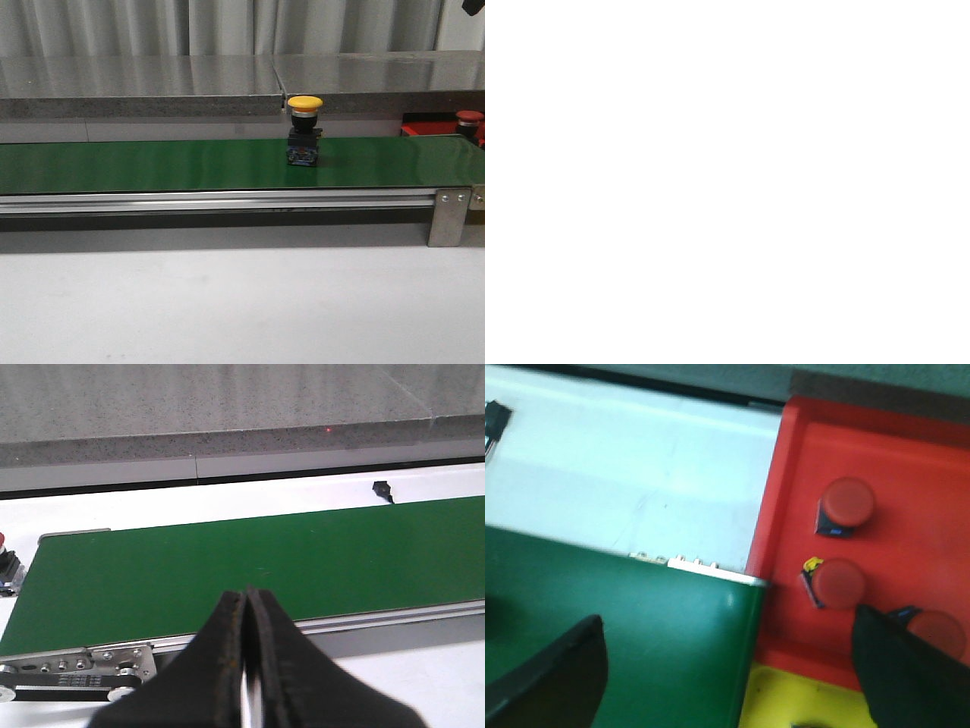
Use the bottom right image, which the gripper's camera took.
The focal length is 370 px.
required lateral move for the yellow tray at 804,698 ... right
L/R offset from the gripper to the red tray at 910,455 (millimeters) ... right: 166
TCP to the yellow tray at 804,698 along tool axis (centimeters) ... 16
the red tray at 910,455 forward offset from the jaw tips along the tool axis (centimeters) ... 26
